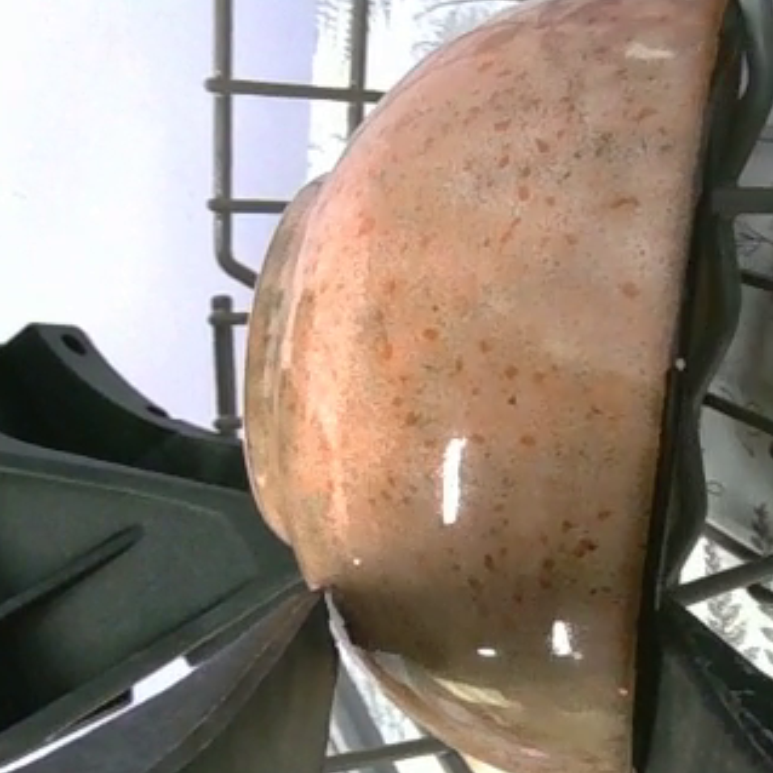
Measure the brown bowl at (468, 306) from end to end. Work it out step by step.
Physical size ≈ 9.4 cm
Edge pixels: (421, 723), (508, 14)
Size in the image = √((508 - 421)² + (723 - 14)²) = 714 px
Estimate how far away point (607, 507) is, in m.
0.113
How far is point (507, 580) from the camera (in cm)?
12.1
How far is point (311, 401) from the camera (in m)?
0.129
